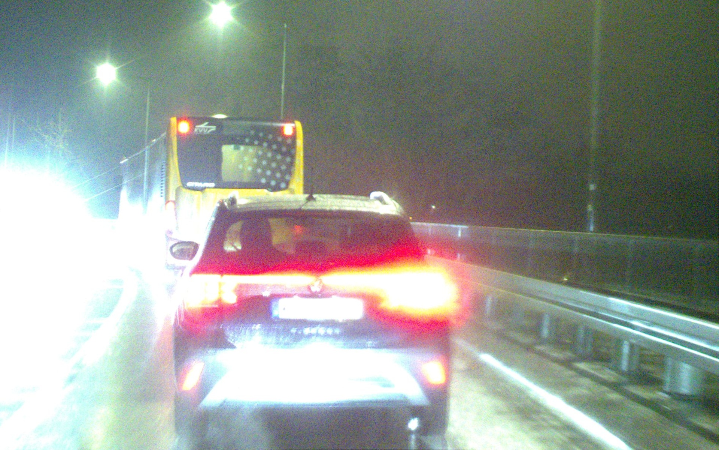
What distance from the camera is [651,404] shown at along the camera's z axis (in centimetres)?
913

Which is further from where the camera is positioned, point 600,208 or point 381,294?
point 600,208

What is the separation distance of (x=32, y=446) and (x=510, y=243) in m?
18.6

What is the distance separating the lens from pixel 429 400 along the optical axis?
7.10 meters

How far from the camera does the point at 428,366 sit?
711 centimetres

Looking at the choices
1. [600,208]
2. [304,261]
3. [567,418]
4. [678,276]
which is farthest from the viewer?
[600,208]

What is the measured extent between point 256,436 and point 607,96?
15.5 m

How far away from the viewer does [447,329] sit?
7082mm

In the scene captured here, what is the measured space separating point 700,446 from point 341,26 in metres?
3.28

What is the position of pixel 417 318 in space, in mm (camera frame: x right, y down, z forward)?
(330, 530, 7022)

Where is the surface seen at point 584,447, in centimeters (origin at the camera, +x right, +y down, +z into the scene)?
(139, 138, 787)

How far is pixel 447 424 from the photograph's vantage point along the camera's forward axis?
23.2 feet

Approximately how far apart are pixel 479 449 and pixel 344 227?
1463 millimetres

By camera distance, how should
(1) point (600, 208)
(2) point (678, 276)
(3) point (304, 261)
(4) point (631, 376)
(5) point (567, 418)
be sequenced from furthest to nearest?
(1) point (600, 208) > (2) point (678, 276) > (4) point (631, 376) > (5) point (567, 418) > (3) point (304, 261)

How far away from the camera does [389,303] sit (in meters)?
7.07

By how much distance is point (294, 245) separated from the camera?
7.12 meters

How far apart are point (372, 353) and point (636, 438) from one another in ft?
6.44

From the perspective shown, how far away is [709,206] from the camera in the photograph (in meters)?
57.4

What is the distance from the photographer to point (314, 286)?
701 cm

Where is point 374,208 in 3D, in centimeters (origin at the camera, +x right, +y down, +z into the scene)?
(10, -7, 738)

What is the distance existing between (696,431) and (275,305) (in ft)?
9.75

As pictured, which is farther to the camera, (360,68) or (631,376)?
(631,376)
